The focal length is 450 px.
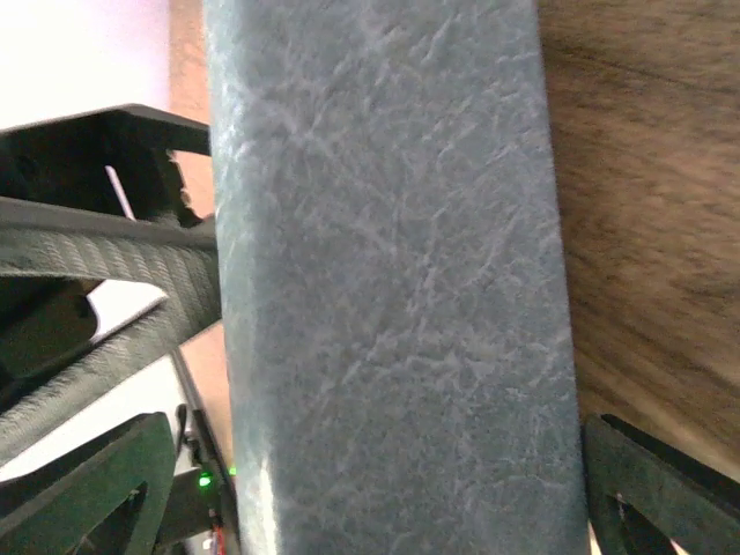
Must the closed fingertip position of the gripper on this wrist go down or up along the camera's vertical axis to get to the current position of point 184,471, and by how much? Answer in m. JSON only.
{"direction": "down", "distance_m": 0.178}

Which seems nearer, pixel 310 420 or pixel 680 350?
pixel 310 420

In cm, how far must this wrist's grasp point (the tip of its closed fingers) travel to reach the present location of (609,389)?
6.0

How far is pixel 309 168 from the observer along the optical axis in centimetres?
7.5

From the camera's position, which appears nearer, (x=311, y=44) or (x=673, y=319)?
(x=311, y=44)

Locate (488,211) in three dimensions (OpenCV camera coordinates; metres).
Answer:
(0.022, -0.012, 0.082)

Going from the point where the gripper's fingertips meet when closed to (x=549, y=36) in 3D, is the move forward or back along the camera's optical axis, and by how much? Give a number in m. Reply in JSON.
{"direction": "forward", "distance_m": 0.018}

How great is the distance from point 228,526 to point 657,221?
45.9cm

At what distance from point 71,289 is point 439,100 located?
5.27 inches

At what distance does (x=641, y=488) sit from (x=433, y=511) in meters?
0.03

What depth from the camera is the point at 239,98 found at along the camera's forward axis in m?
0.07

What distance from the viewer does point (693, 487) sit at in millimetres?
63

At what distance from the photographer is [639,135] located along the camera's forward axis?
3.86 inches

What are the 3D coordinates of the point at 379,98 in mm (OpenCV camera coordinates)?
(2, -31, 78)

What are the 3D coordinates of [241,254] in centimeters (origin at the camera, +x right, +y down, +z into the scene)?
(-2.1, -0.4, 7.5)

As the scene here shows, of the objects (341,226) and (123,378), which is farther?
(123,378)

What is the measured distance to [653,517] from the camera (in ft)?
0.23

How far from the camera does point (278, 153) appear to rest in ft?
0.24

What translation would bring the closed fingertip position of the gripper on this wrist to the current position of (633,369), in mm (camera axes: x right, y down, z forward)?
(61, -13, 10)

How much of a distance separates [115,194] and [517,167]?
16.0 cm

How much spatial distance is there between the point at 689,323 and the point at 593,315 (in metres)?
0.02

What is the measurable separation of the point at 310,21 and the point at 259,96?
0.02 m

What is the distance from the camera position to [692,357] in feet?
0.31

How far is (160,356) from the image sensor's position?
0.319 feet

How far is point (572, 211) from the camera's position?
11.3cm
